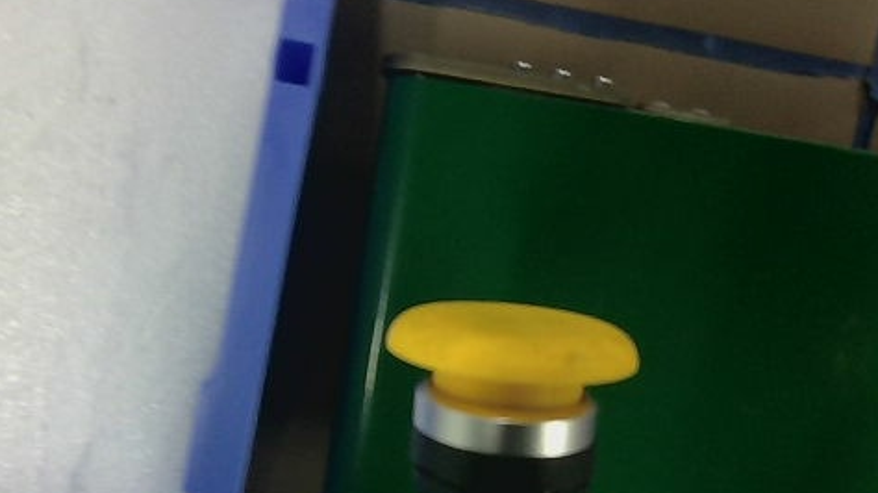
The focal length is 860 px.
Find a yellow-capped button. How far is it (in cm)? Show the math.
Pixel: (495, 356)
Edges: (392, 350), (638, 364)
Apparent size = sqrt((638 - 392)^2 + (364 - 350)^2) = 246 px
Real size ≈ 3.9 cm
Distance = focal length * real size / apparent size = 860 * 3.9 / 246 = 13.6 cm
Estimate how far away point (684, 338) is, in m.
0.300
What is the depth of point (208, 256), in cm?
31.1
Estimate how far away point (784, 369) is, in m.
0.307
